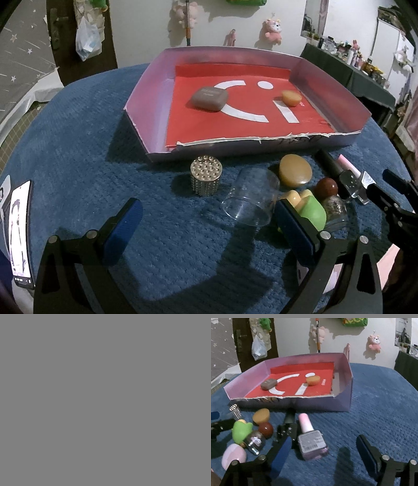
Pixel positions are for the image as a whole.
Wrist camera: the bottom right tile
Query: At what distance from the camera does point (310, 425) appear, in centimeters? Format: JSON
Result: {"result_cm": 15.2}
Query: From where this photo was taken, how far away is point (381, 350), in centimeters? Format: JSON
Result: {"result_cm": 112.8}
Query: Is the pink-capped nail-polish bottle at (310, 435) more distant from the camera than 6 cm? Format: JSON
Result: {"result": true}
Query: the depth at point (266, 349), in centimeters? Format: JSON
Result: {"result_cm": 118.3}
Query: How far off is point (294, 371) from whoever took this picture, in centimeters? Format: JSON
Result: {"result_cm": 38.1}
